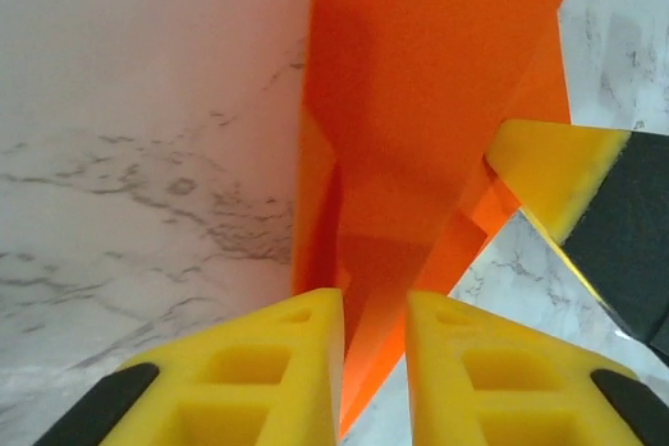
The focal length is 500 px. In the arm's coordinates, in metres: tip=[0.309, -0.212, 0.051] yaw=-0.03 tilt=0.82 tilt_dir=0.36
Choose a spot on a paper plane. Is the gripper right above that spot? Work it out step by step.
Paper plane: at (436, 47)
Spot straight below the gripper: (260, 251)
Error right in the picture ≈ 0.039 m
Error up in the picture ≈ 0.049 m
Picture right, in the arm's axes = (cos(yaw), sin(yaw)) = (cos(-0.03), sin(-0.03)) = (1.000, -0.030)
Picture up, in the arm's axes = (-sin(yaw), cos(yaw)) = (0.030, 1.000)
Move = error right · picture right + error up · picture up = 0.039 · (1.000, -0.030) + 0.049 · (0.030, 1.000) = (0.040, 0.048) m
Goal = tip + move = (0.309, -0.212) + (0.040, 0.048) = (0.349, -0.164) m
Length of the move = √(0.040² + 0.048²) = 0.062 m
Lined up (within 0.02 m)? 0.062 ≥ 0.02, so no
